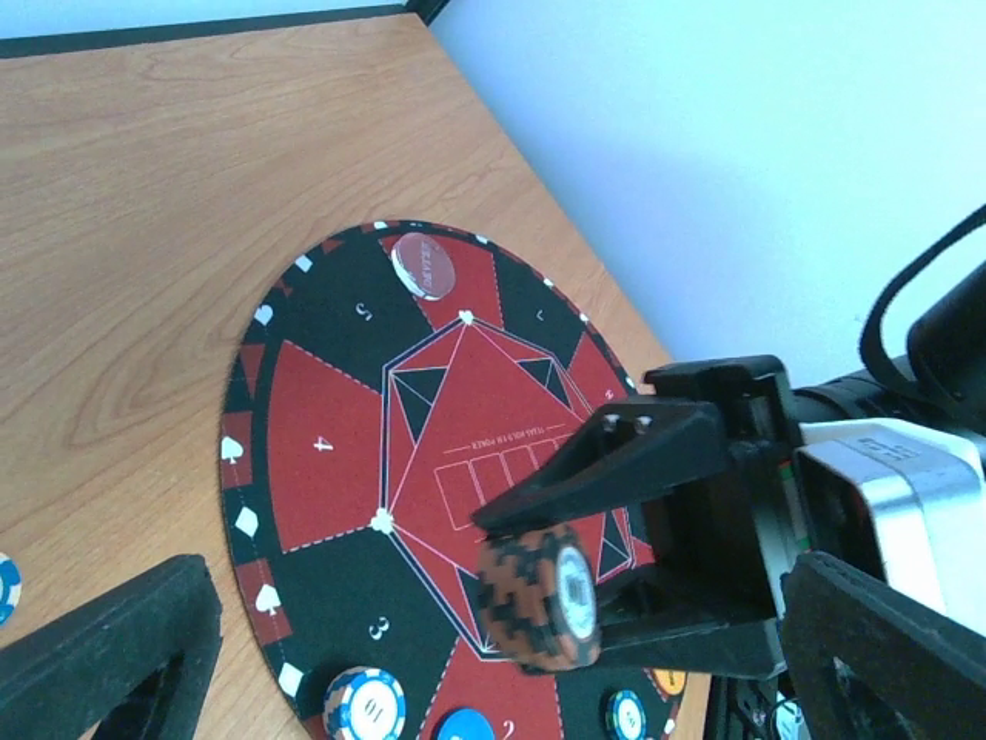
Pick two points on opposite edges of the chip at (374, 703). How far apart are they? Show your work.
Actual size ~ 4.3 cm
Opposite edges: (324, 703), (404, 703)
Apparent size = 404 - 324 = 80 px
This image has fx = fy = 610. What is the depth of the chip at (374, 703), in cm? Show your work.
Distance from the camera = focal length * actual size / apparent size = 610 * 4.3 / 80 = 32.8 cm
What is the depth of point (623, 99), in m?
0.714
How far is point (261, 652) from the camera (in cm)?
30.6
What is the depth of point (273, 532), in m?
0.334
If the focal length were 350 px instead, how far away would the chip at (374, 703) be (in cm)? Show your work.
Distance from the camera = focal length * actual size / apparent size = 350 * 4.3 / 80 = 18.8 cm
